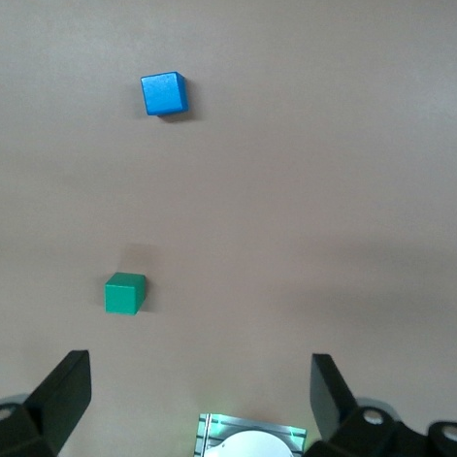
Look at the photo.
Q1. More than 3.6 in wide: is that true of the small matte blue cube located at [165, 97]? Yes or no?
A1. No.

